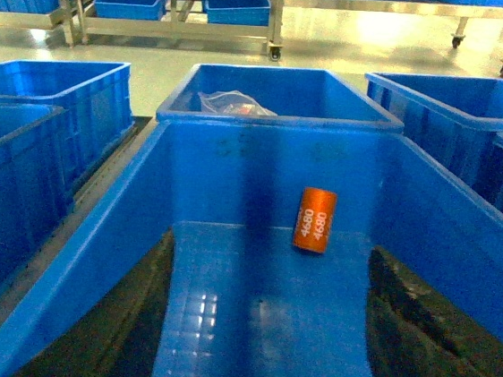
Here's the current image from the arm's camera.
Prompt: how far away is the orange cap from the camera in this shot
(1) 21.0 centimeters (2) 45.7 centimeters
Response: 2

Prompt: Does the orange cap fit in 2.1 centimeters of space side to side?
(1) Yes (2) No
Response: 2

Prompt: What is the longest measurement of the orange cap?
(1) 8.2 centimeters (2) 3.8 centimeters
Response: 1

